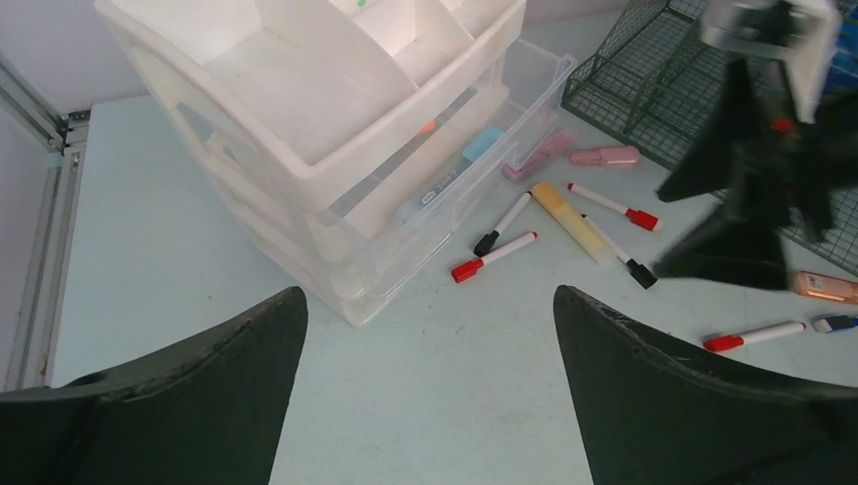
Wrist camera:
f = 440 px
Q1. how far ahead along the gripper direction is the white organiser at 298,85
A1. 7.6 inches.

Q2. Do we move right or left to line up with the white organiser at 298,85?
A2. Left.

Q3. How far does the arm still need to advance before the fingertips are even with the yellow highlighter at 546,196?
A3. 10.7 inches.

Q4. How much do the fingers need to go left or right to get in line with the yellow highlighter at 546,196?
A4. 5.2 inches right.

